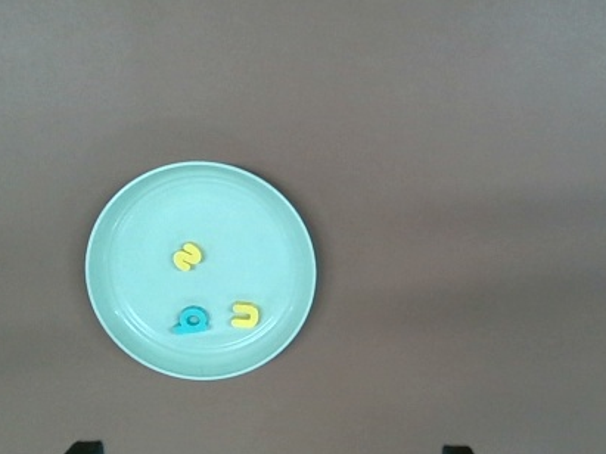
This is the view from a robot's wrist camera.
Estimate how far from the lens the blue plate is. Around 0.515 m
Planning a pinch grasp on the blue plate: how wide is it? Around 0.197 m
